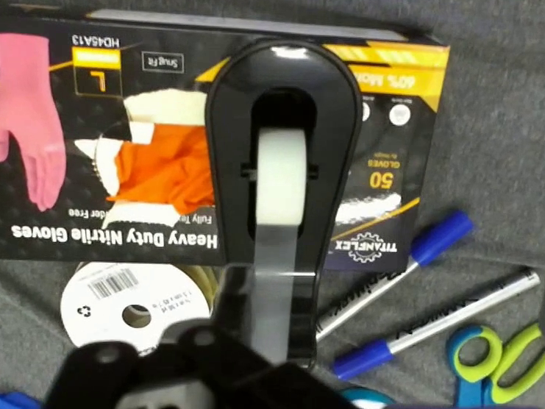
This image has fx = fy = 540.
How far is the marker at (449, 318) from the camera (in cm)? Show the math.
Physical span ≈ 16.6 cm
Edges: (334, 372), (539, 277)
Span in the image = √((539 − 334)² + (372 − 277)²) = 226 px
Depth = focal length × physical span / span in the image = 540 × 16.6 / 226 = 39.7 cm
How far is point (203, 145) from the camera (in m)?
0.28
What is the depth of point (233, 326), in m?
0.12
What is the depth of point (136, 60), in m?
0.27
